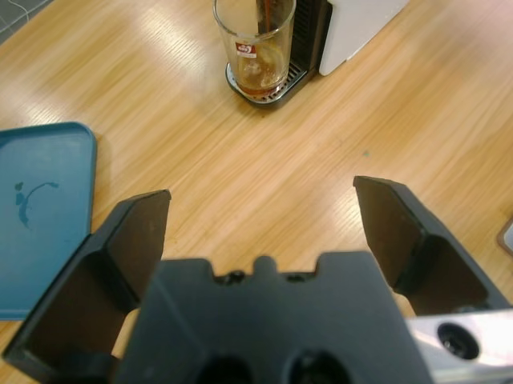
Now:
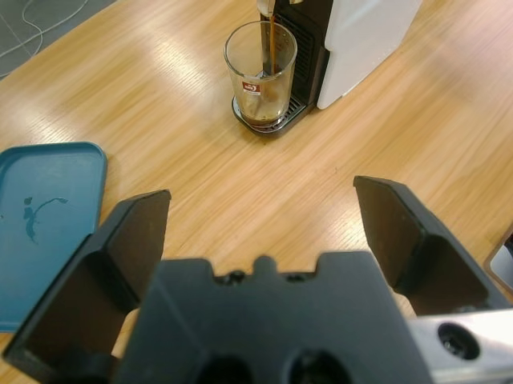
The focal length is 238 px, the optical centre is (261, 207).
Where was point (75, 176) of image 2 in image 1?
[65, 158]
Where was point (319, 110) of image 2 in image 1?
[321, 77]
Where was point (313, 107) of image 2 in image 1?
[314, 73]
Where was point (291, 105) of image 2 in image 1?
[291, 71]
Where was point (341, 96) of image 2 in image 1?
[345, 60]
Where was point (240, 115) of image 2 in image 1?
[235, 85]
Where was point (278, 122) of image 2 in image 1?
[277, 90]
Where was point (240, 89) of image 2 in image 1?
[234, 51]
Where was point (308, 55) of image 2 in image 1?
[308, 11]
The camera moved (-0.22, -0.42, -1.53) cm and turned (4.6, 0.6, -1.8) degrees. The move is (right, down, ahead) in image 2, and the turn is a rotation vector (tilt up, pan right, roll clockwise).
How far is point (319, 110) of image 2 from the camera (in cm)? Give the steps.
In image 1: (321, 77)
Lens distortion: small
Without the rotation = (321, 77) rotated by (-4.6, -0.6, 1.8) degrees = (320, 103)
Parallax in y = 103 - 110 = -7 px, too small to triangulate
Depth ≈ 33.7 cm
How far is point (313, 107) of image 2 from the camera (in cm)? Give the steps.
In image 1: (314, 73)
Lens distortion: small
Without the rotation = (314, 73) rotated by (-4.6, -0.6, 1.8) degrees = (313, 99)
Parallax in y = 99 - 107 = -8 px, too small to triangulate
Depth ≈ 32.7 cm
